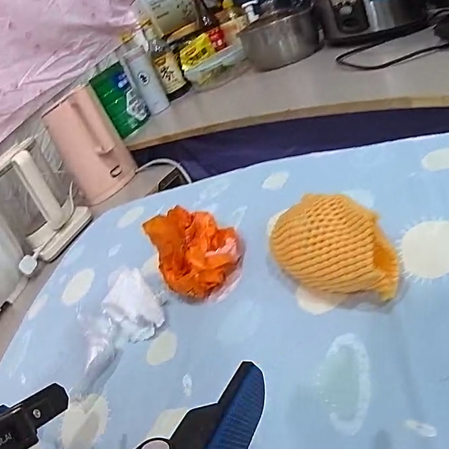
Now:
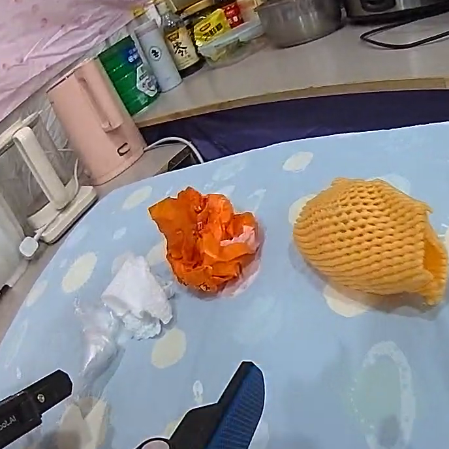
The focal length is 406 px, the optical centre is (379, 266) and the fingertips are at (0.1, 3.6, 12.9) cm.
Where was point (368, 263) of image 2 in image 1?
[328, 265]
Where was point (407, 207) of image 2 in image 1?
[359, 215]
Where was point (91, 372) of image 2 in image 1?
[92, 372]
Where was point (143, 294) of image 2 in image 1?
[138, 301]
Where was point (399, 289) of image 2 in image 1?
[356, 287]
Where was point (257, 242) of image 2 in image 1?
[238, 253]
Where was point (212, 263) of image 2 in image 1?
[198, 272]
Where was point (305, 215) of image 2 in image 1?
[277, 227]
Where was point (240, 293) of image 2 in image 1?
[224, 298]
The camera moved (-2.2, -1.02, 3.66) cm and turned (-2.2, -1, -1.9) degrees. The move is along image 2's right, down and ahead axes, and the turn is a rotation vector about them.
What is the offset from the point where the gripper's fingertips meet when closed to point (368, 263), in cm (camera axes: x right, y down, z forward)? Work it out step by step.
Same point in image 1: (328, 265)
Lens distortion: small
With the camera's turn undone = (328, 265) rotated by (2.2, 1, 1.9) degrees = (335, 248)
Disparity in x = 335 - 368 = -33 px
Pixels from centre = 335 - 379 = -44 px
Depth = (focal length · move right - pixels from centre · move ahead) / disparity = (406 · (-2.2) - (-44) · 3.66) / (-33) = (-893.2 - (-161.04)) / (-33) = -732.16 / (-33) = 22.2 cm
Right of the camera = (x - centre x) · depth / focal length = (368 - 379) · 22.2 / 406 = -0.6 cm
Down from the camera = (y - centre y) · depth / focal length = (263 - 266) · 22.2 / 406 = -0.2 cm
Offset = (right, down, depth) - fingertips = (-0.6, -0.2, 22.2) - (0.1, 3.6, 12.9) = (-0.7, -3.8, 9.3) cm
Between the fingers? no
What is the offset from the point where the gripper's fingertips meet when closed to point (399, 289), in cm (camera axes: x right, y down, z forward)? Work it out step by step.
Same point in image 1: (356, 287)
Lens distortion: small
With the camera's turn undone = (356, 287) rotated by (2.2, 1, 1.9) degrees = (363, 271)
Disparity in x = 363 - 399 = -36 px
Pixels from centre = 363 - 379 = -16 px
Depth = (focal length · move right - pixels from centre · move ahead) / disparity = (406 · (-2.2) - (-16) · 3.66) / (-36) = (-893.2 - (-58.56)) / (-36) = -834.64 / (-36) = 23.2 cm
Right of the camera = (x - centre x) · depth / focal length = (399 - 379) · 23.2 / 406 = 1.1 cm
Down from the camera = (y - centre y) · depth / focal length = (289 - 266) · 23.2 / 406 = 1.3 cm
Offset = (right, down, depth) - fingertips = (1.1, 1.3, 23.2) - (0.1, 3.6, 12.9) = (1.0, -2.3, 10.3) cm
Between the fingers? no
